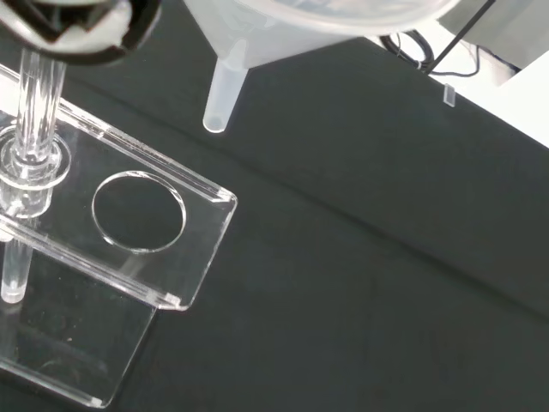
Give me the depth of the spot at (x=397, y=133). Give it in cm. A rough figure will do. 71 centimetres
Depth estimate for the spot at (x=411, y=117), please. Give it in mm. 741 millimetres
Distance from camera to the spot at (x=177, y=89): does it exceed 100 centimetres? no
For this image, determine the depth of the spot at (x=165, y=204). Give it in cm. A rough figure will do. 49 centimetres
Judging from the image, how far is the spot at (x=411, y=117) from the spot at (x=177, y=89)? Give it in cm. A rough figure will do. 34 centimetres
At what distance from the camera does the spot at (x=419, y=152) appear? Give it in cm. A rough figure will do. 71 centimetres
